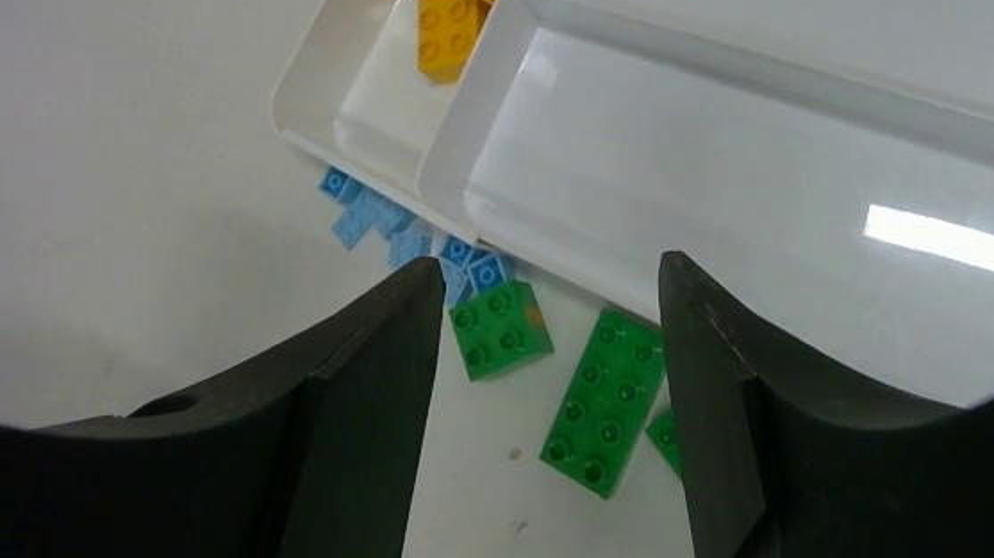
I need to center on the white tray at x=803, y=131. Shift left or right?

Right, that's it.

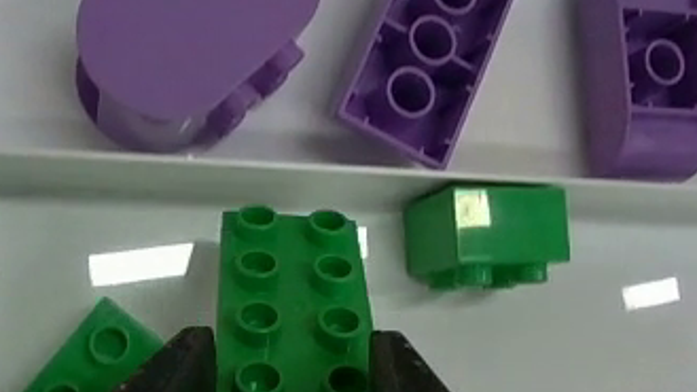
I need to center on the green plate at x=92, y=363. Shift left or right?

Left, that's it.

